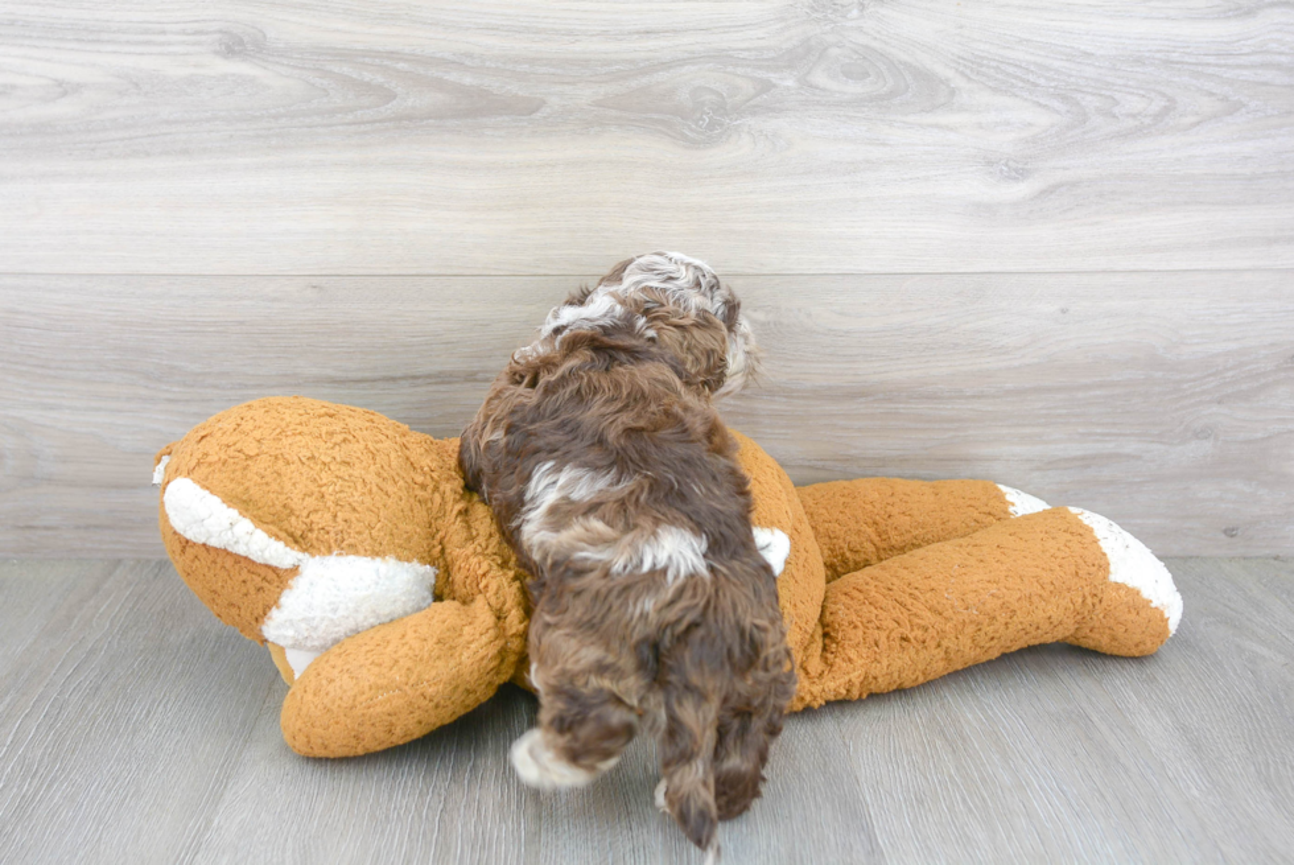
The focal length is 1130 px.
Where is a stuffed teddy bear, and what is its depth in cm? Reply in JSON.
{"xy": [454, 588], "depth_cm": 82.0}
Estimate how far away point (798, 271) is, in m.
0.983
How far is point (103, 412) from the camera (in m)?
1.017
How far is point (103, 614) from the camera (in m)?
0.981
